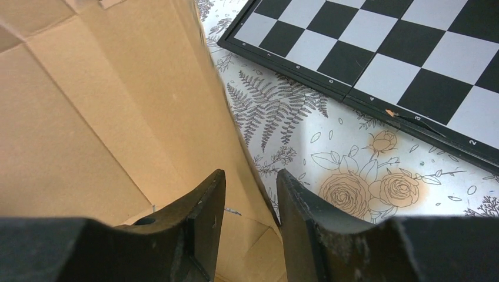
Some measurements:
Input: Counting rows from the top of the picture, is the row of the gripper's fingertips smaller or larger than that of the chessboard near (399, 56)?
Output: larger
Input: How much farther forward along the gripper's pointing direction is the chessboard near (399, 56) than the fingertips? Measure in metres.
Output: approximately 0.103 metres
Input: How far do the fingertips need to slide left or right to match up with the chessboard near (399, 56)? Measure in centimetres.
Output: 11.9 centimetres to the right
